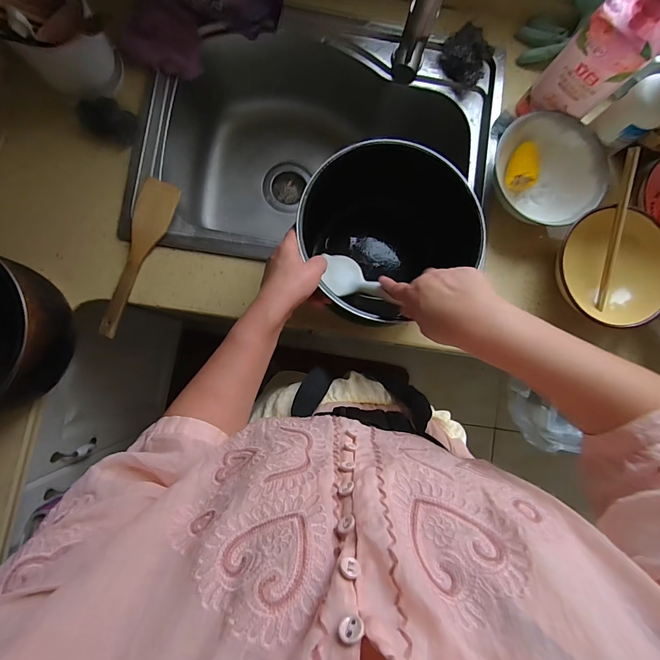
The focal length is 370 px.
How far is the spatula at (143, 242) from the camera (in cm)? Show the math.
Edges: (164, 181), (106, 337)
Actual span ≈ 24.7 cm
Span in the image = √((164 − 106)² + (337 − 181)²) = 166 px
Distance from the camera = focal length × actual span / span in the image = 370 × 24.7 / 166 = 55.1 cm
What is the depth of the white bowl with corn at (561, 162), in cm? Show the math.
Edges: (552, 111), (552, 227)
Actual span ≈ 18.0 cm
Span in the image = 227 − 111 = 116 px
Distance from the camera = focal length × actual span / span in the image = 370 × 18.0 / 116 = 57.4 cm
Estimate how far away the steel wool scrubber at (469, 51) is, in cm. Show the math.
Edges: (481, 28), (445, 76)
Actual span ≈ 9.9 cm
Span in the image = √((481 − 445)² + (76 − 28)²) = 60 px
Distance from the camera = focal length × actual span / span in the image = 370 × 9.9 / 60 = 61.0 cm
